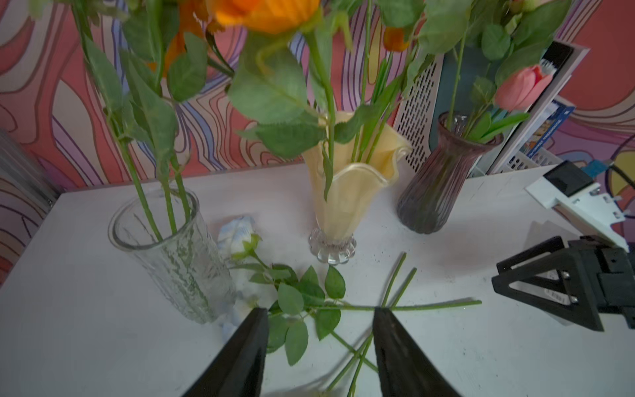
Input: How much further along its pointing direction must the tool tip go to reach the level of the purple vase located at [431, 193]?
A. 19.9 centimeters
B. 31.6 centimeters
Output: B
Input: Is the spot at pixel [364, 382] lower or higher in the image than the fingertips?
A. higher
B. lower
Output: B
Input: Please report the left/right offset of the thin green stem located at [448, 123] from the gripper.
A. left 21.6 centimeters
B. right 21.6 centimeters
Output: B
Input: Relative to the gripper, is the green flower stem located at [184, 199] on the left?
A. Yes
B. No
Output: A
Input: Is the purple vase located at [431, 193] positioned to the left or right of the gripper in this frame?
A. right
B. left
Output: A
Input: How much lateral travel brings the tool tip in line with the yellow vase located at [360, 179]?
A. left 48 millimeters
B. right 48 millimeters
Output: B
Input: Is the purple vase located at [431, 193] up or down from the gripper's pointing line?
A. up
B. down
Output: B
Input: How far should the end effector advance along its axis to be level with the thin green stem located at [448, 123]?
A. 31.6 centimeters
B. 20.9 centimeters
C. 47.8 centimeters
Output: A
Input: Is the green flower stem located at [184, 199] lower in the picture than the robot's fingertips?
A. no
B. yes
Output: A
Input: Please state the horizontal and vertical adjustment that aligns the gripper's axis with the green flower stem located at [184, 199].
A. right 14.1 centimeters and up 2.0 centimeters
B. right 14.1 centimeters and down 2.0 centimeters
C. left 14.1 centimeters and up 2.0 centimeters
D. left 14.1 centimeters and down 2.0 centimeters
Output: D
